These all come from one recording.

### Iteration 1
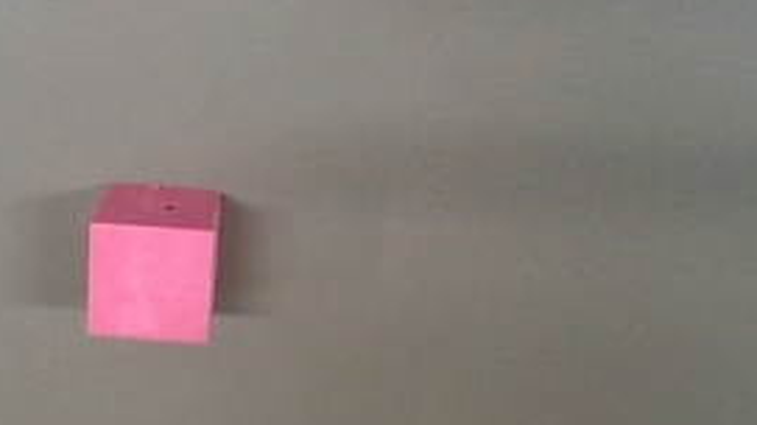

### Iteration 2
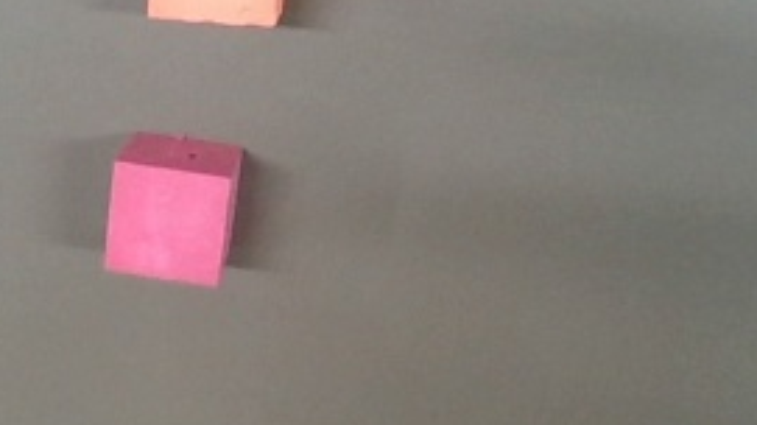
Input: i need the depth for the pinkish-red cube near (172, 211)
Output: 546mm.
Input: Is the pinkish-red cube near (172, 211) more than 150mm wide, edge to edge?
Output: No.
